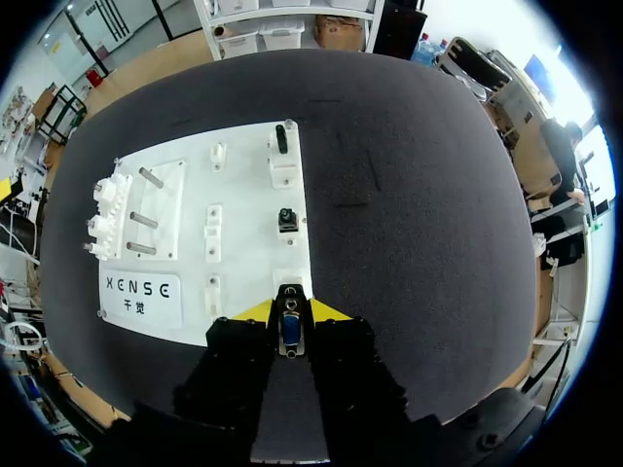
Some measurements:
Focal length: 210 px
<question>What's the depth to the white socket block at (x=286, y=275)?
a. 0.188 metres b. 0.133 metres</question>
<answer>a</answer>
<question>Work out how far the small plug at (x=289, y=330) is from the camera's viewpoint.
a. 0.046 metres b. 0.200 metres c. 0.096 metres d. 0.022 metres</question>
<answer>c</answer>
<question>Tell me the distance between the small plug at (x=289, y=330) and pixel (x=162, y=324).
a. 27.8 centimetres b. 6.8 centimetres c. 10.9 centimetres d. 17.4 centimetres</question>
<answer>d</answer>
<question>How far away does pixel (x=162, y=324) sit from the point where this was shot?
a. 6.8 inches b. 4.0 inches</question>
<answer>a</answer>
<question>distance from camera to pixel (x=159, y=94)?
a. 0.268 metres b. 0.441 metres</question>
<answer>a</answer>
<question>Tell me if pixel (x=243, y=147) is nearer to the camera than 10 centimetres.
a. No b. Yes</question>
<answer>a</answer>
